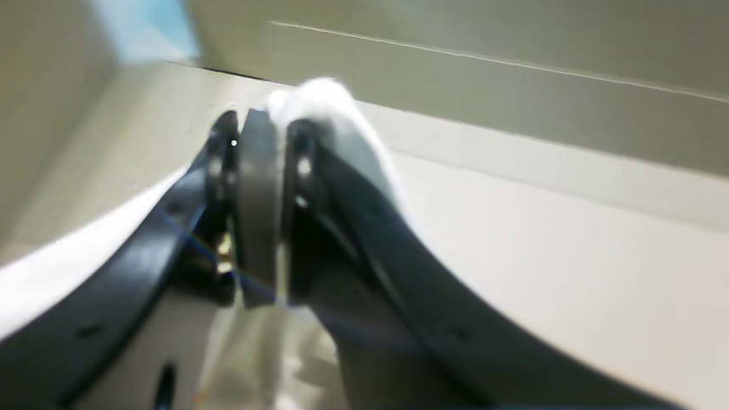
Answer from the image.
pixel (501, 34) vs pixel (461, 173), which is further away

Pixel (461, 173).

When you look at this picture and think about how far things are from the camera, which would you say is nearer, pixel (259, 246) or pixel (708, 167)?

Pixel (259, 246).

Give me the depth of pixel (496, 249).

0.452m.

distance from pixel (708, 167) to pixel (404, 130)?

0.277m.

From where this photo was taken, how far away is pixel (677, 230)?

0.461m.

